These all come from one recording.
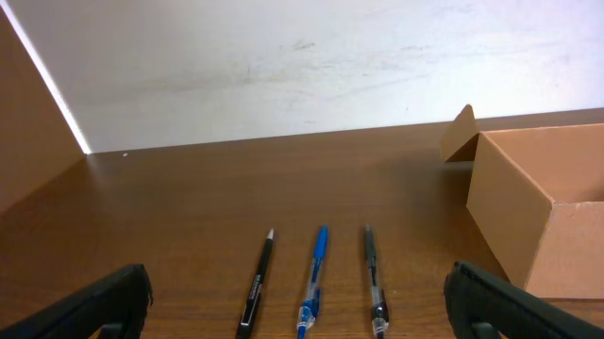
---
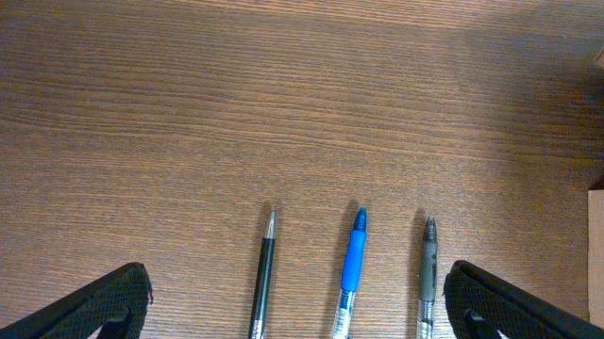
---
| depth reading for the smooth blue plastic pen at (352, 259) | 209 mm |
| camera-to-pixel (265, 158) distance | 226 mm |
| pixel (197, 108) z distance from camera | 228 mm |
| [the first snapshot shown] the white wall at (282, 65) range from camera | 569 mm |
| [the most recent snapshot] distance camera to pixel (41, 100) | 225 mm |
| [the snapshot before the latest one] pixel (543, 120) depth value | 546 mm |
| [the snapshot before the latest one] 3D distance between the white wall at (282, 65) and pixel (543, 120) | 483 mm |
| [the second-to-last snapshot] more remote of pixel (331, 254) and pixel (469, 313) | pixel (331, 254) |
